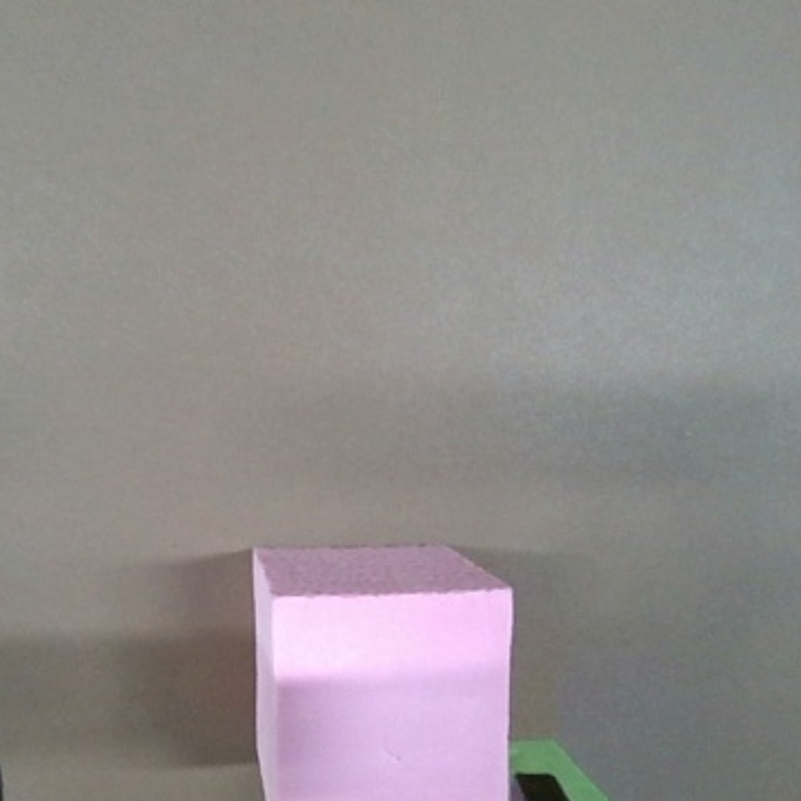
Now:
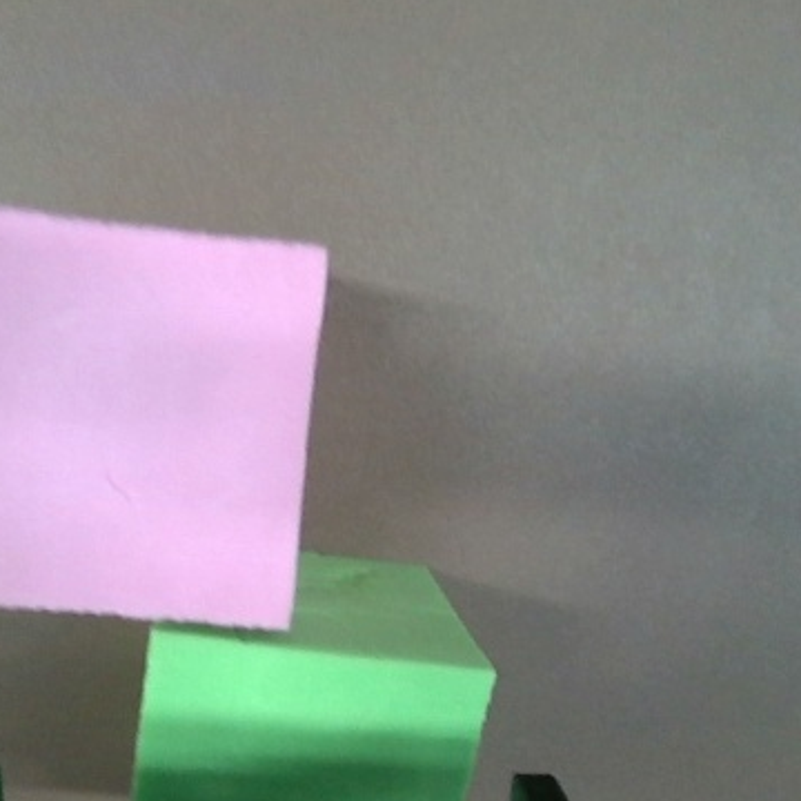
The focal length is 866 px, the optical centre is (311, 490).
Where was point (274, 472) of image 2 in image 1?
[492, 730]
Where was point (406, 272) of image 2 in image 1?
[518, 539]
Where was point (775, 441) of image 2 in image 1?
[787, 614]
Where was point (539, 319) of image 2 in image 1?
[613, 557]
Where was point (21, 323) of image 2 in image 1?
[331, 664]
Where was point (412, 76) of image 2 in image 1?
[509, 410]
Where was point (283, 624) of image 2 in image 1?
out of view
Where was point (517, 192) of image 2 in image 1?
[588, 475]
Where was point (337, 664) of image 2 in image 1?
out of view
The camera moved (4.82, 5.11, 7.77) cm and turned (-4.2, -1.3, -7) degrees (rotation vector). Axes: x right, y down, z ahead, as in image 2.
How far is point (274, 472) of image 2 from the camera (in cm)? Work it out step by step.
Match in image 1: (492, 730)
Lens distortion: small
Corrected for the turn = (492, 730) rotated by (4.2, 1.3, 7) degrees = (483, 685)
Disparity in y = 685 − 472 = 213 px
Pixels from centre = 685 − 490 = 195 px
Depth = (focal length × move down − pixels from centre × move ahead) / disparity = (866 × 5.11 − 195 × 7.77) / 213 = (4425.26 − 1515.15) / 213 = 2910.11 / 213 = 13.7 cm
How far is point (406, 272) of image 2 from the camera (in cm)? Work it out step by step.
Match in image 1: (518, 539)
Lens distortion: small
Corrected for the turn = (518, 539) rotated by (4.2, 1.3, 7) degrees = (535, 502)
Disparity in y = 502 − 272 = 230 px
Pixels from centre = 502 − 490 = 12 px
Depth = (focal length × move down − pixels from centre × move ahead) / disparity = (866 × 5.11 − 12 × 7.77) / 230 = (4425.26 − 93.24) / 230 = 4332.02 / 230 = 18.8 cm
